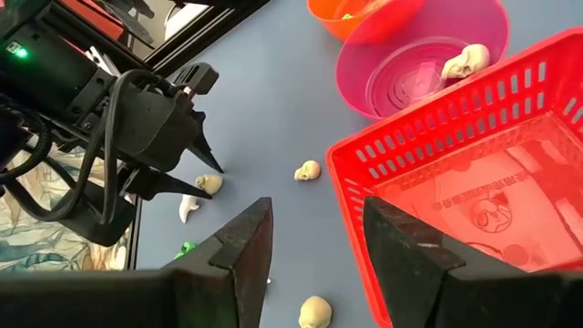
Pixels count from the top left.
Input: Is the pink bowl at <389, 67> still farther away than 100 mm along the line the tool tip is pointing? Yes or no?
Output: Yes.
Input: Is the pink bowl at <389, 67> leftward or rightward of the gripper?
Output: Right.
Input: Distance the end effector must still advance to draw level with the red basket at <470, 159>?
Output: Around 9.7 cm.
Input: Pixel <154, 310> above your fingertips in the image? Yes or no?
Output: No.
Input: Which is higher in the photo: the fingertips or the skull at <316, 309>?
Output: The fingertips.
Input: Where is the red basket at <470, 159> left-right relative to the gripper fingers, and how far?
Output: 11.5 cm to the right.
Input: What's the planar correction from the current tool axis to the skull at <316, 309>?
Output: 0.8 cm to the right and 11.0 cm down.
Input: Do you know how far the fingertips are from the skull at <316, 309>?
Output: Around 12.6 cm.
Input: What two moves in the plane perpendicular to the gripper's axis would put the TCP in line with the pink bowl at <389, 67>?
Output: 8.1 cm to the right and 4.3 cm up.
